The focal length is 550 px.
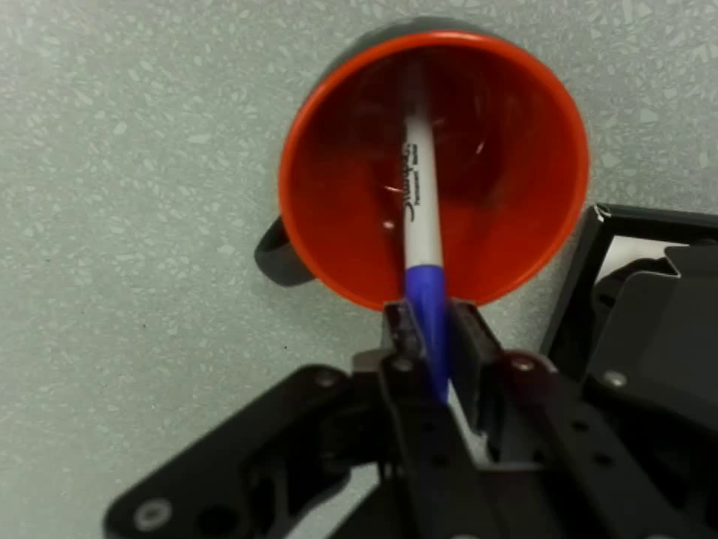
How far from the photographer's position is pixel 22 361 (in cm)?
31.9

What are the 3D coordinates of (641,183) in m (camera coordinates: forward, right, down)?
(0.254, 0.126, -0.039)

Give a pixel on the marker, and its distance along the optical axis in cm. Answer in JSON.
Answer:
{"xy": [424, 225], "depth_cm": 17.7}

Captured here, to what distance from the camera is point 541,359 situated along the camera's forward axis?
13.3cm

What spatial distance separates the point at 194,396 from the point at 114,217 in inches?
4.90

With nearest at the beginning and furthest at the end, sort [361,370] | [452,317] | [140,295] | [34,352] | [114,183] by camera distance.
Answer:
[361,370] < [452,317] < [114,183] < [140,295] < [34,352]

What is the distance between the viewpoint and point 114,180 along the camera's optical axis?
0.26 meters

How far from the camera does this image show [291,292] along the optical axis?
290 mm

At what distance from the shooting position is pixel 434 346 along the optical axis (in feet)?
0.53

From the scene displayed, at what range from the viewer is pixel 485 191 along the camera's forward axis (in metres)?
0.23

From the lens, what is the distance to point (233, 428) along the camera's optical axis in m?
0.10

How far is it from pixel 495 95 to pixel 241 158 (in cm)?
11.4

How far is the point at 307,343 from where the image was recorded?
1.011ft

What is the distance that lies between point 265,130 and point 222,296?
9.6cm

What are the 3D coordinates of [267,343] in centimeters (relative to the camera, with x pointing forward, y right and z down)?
(30.9, -5.2, 4.2)

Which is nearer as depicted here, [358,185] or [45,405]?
[358,185]

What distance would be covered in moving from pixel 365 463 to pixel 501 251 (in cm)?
10.5

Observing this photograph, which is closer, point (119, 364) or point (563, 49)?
point (563, 49)
